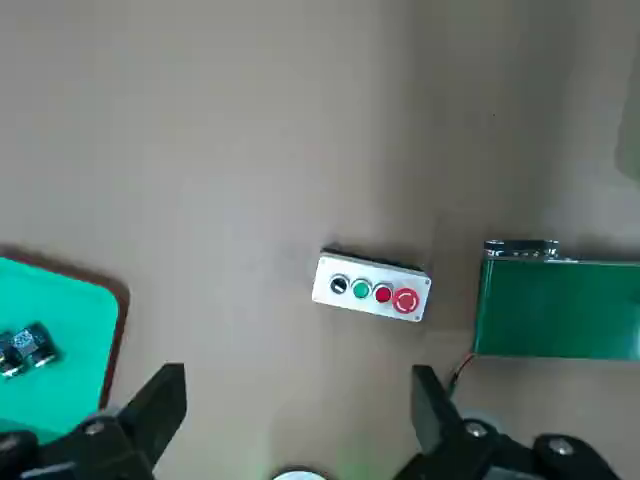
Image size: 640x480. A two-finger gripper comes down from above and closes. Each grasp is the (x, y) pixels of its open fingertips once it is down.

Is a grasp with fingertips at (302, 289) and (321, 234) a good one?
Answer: No

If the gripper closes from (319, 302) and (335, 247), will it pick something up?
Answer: No

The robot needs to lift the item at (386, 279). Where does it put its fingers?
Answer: [[368, 314], [384, 259]]

